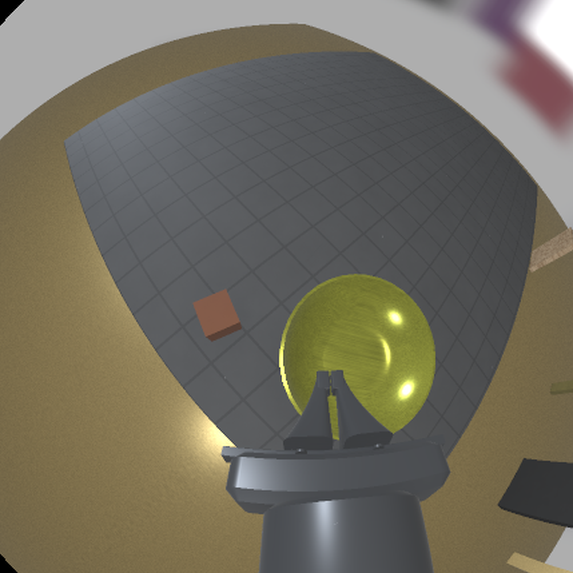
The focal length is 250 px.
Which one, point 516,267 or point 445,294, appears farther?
point 516,267

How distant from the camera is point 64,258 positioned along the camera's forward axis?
0.992 metres

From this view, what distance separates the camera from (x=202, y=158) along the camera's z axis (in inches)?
13.14

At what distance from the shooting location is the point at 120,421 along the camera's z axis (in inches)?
31.30

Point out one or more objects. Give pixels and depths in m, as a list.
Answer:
- block (217,315): 0.224 m
- bowl (362,346): 0.262 m

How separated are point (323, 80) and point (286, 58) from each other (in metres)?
0.191

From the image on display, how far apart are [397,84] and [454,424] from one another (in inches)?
36.23

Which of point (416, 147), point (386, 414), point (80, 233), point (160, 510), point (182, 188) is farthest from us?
point (80, 233)

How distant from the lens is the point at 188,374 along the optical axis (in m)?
0.233

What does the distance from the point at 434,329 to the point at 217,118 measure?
0.499 metres

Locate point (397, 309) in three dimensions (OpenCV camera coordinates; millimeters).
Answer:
(124, 25, 259)

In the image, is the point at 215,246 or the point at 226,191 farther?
the point at 226,191

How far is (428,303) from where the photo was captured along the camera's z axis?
0.296 metres

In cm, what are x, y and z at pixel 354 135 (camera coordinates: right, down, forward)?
(12.6, -28.8, 40.1)

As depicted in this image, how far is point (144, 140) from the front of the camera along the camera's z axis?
1.113 feet

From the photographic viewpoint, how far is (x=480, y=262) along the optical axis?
340 millimetres

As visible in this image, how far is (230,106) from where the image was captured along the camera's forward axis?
1.291 ft

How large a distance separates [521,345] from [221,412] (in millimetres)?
1991
